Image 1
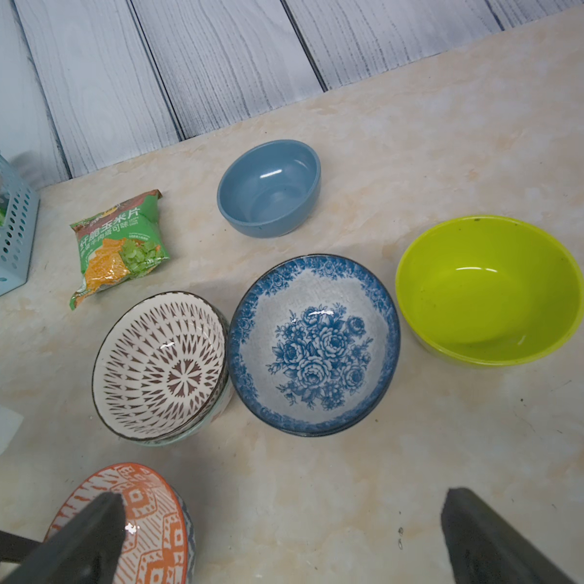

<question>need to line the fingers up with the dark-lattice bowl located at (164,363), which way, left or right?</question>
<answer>left</answer>
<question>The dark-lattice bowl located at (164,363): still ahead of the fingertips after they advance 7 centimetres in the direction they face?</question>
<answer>yes</answer>
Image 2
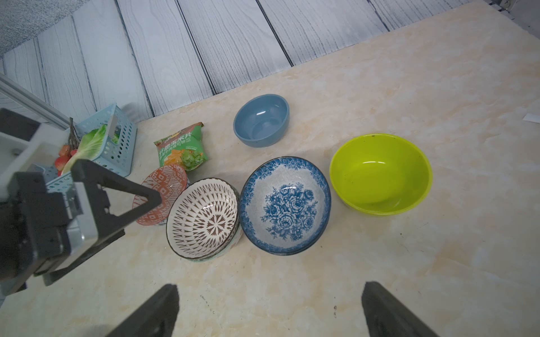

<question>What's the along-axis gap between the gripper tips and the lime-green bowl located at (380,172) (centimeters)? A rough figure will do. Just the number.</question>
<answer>19</answer>
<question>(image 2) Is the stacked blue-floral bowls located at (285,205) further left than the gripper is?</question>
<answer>no</answer>
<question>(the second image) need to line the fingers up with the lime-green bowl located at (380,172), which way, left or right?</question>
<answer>right</answer>
